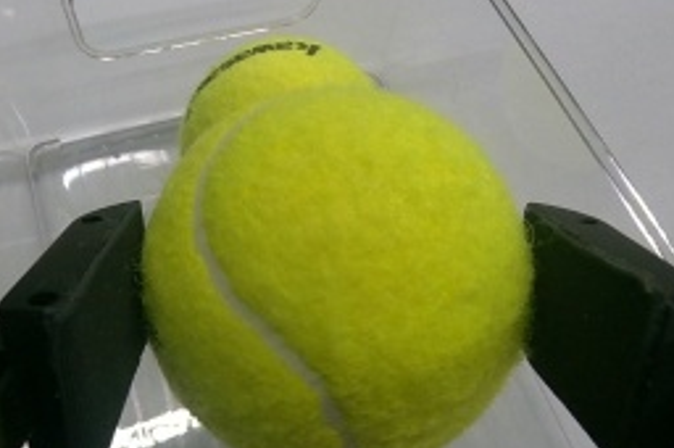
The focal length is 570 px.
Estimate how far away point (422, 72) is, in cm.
25.5
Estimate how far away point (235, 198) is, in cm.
8.8
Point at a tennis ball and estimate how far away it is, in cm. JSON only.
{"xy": [335, 278], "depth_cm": 8.3}
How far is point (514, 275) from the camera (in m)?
0.10
